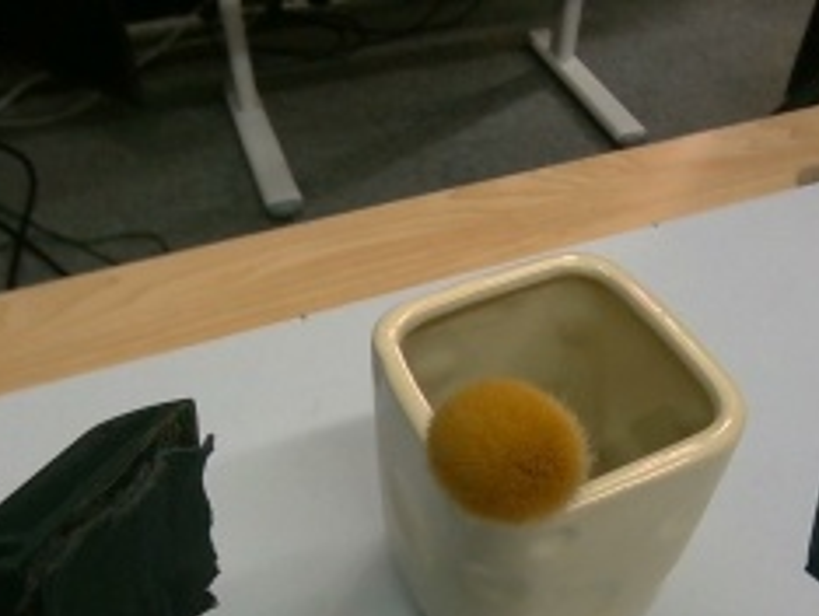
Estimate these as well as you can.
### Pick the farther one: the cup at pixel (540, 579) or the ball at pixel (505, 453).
I think the cup.

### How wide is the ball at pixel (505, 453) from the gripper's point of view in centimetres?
2.8 cm or so.

